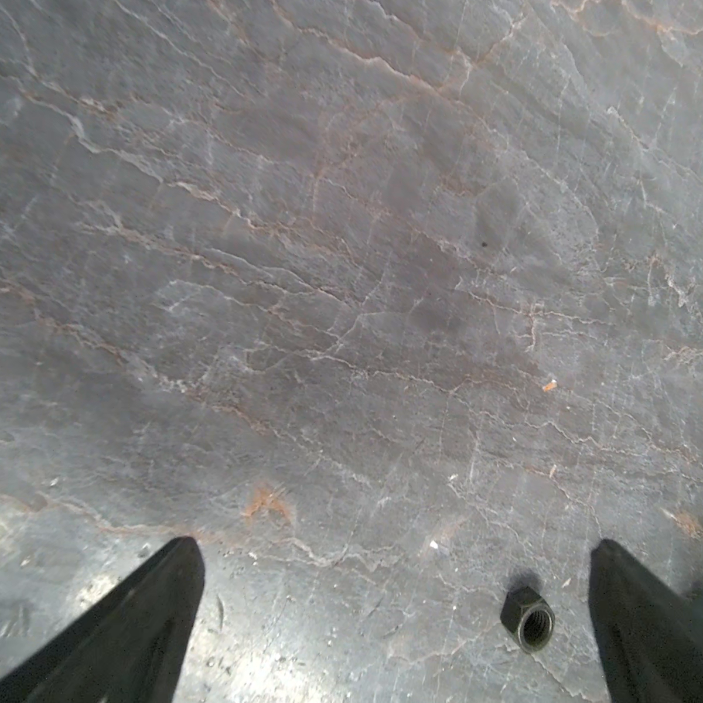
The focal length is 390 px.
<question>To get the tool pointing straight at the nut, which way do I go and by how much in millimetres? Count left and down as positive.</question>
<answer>-61, 91</answer>
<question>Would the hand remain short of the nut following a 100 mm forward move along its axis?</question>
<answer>Nope</answer>
